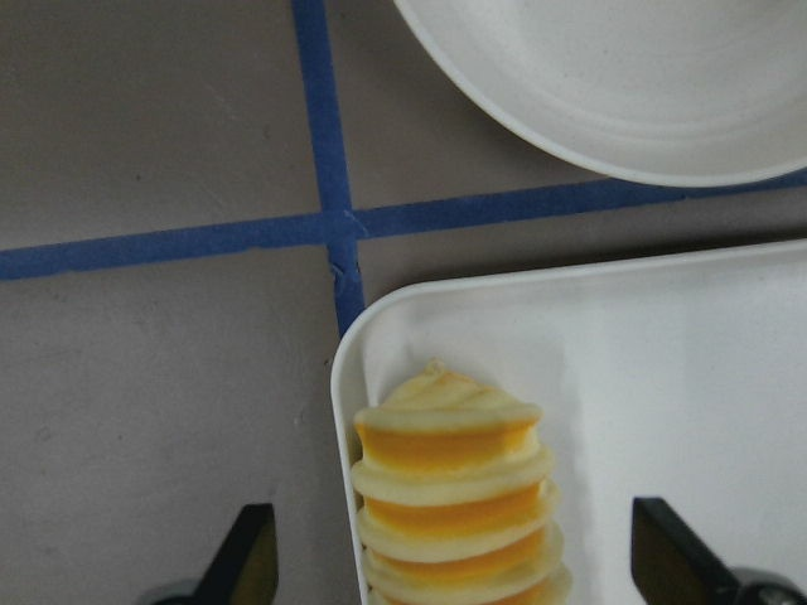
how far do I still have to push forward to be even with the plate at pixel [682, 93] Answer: 3.7 cm.
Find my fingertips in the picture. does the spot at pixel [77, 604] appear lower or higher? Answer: Lower.
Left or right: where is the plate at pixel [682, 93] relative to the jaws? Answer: Right.
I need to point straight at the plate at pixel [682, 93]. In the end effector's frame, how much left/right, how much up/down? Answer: Right 7.5 cm; up 12.0 cm.
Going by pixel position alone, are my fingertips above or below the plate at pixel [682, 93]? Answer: Below.
